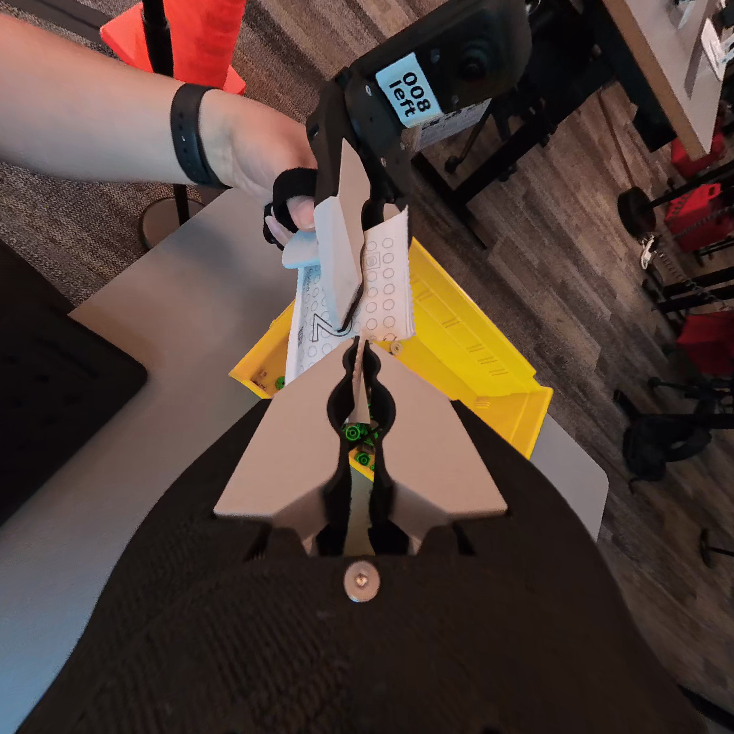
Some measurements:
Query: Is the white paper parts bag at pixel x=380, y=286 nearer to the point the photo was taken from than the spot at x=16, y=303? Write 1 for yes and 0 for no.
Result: 1
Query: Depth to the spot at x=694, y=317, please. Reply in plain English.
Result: It's roughly 240.4 centimeters from the lens.
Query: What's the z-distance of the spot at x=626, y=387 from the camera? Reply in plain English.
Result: It's 200.0 centimeters away.
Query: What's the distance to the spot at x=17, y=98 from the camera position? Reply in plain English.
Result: The spot at x=17, y=98 sits about 20.8 centimeters away.
